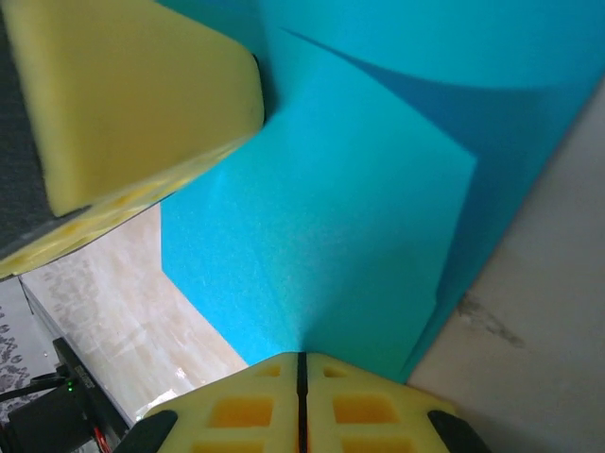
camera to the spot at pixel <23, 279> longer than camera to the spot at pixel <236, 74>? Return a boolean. true
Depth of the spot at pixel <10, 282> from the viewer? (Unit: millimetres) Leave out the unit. 570
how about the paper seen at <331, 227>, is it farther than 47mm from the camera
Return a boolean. true
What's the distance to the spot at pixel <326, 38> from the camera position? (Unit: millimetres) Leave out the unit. 61
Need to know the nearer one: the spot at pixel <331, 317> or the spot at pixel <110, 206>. spot at pixel <110, 206>
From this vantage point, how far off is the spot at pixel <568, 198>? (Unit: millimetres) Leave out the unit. 45
